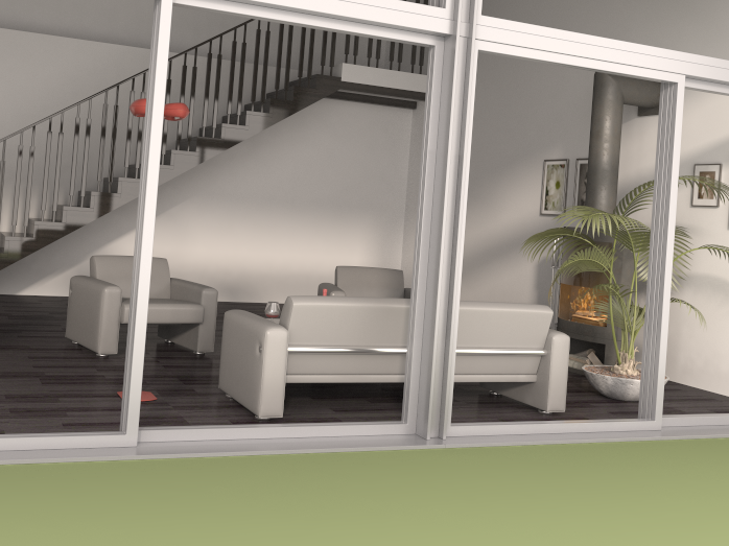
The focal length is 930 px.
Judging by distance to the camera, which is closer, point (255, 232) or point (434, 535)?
point (434, 535)

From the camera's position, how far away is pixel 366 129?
39.9ft

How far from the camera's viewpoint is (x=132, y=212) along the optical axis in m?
11.0

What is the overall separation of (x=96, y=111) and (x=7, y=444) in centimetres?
717

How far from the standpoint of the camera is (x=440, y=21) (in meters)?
4.94

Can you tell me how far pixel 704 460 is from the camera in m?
5.21

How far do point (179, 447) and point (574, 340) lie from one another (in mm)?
4859

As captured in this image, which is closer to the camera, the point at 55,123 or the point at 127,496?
the point at 127,496

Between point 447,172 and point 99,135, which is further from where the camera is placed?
point 99,135

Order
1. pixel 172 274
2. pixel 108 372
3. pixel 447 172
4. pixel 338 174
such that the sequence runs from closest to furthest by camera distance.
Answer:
1. pixel 447 172
2. pixel 108 372
3. pixel 172 274
4. pixel 338 174

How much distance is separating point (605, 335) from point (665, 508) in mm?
3639

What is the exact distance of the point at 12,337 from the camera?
7492 mm

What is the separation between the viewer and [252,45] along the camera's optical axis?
12438mm

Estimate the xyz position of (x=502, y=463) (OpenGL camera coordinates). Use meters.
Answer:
(0.70, -0.96, -4.80)

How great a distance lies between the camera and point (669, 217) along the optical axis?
5728 millimetres

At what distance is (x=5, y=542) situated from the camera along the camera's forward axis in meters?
3.21

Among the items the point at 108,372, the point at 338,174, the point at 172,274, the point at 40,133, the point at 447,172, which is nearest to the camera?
the point at 447,172

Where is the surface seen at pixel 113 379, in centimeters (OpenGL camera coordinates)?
(-165, -70, -613)

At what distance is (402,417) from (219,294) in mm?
6653

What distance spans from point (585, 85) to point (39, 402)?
6130 millimetres

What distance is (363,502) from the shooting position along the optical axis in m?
3.97

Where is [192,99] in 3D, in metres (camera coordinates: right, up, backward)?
(-1.92, 1.93, -10.17)

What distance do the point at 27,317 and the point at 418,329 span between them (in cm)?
498
